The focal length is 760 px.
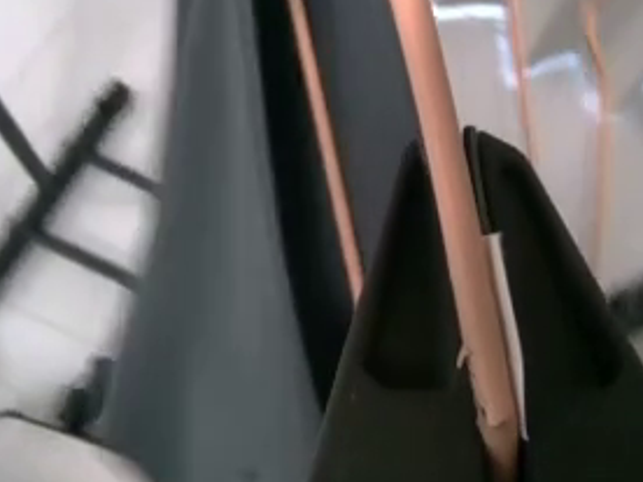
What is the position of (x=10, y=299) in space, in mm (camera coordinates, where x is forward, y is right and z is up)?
(1131, -439, -80)

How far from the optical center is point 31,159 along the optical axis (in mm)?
1054

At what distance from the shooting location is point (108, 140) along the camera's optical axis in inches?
47.77

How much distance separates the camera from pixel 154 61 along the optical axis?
1261 mm

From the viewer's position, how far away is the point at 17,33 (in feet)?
4.13

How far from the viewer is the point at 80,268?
1.15 m

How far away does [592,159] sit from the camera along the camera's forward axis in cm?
127.3

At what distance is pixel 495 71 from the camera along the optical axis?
131.2cm

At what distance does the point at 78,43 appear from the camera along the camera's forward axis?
4.145ft

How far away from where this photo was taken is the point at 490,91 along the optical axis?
1.30 metres

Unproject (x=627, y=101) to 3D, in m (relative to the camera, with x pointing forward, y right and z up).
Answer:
(1.268, 0.540, 0.246)

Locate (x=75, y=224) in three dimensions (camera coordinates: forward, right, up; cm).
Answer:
(116.8, -36.3, 2.8)
